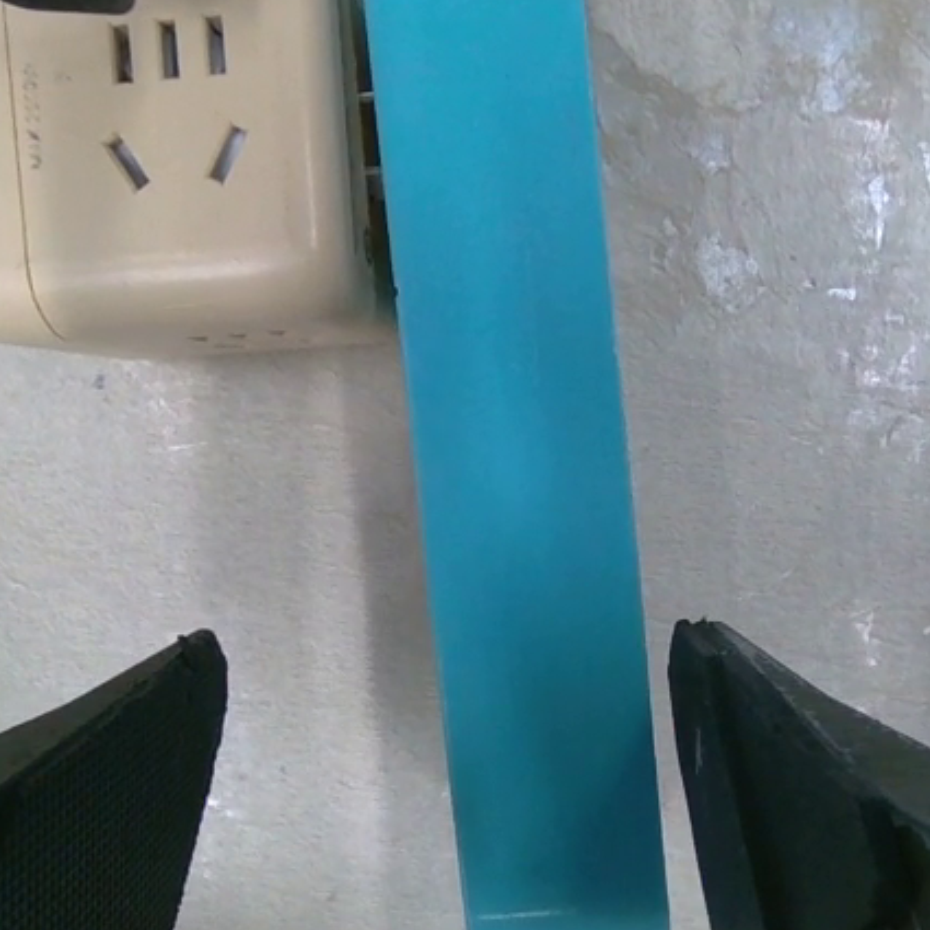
Sweeping your gaze from the left side of the picture, which of the blue block located at (473,12) or the white plug would you notice earlier?
the white plug

Suppose the blue block located at (473,12) stays put and the white plug is blown away from it. Would the white plug drift to the right in the photo?
no

